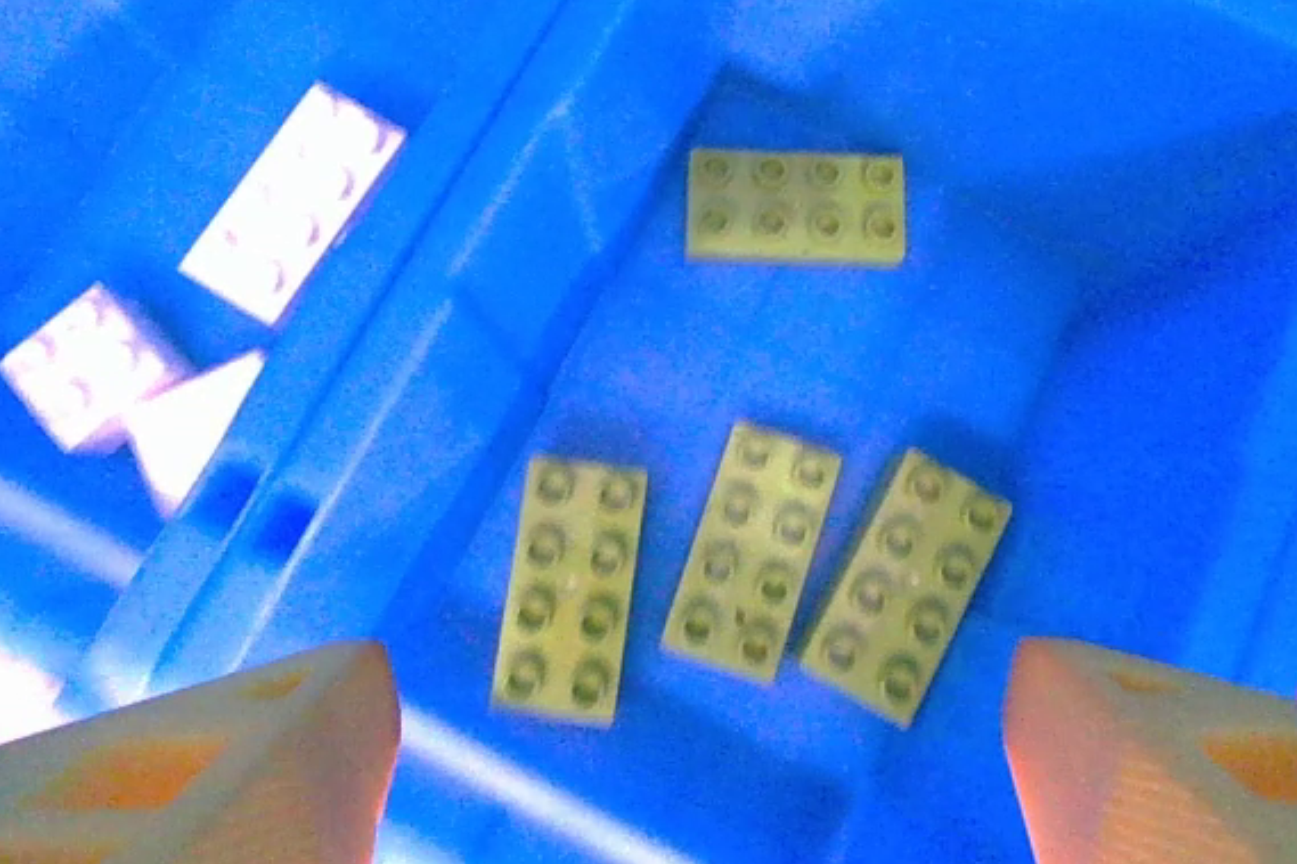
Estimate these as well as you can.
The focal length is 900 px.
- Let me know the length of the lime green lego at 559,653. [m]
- 0.063 m
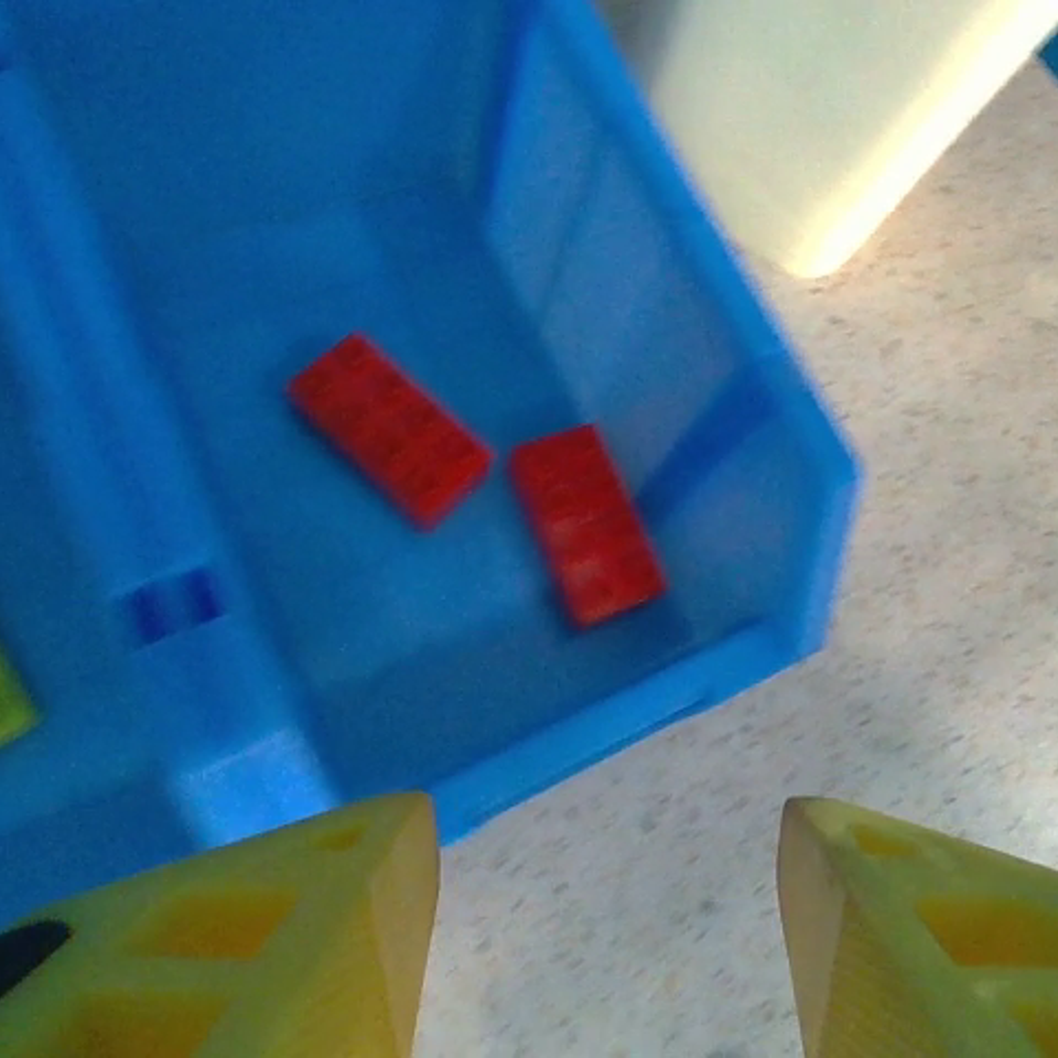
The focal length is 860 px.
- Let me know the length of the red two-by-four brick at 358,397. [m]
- 0.065 m
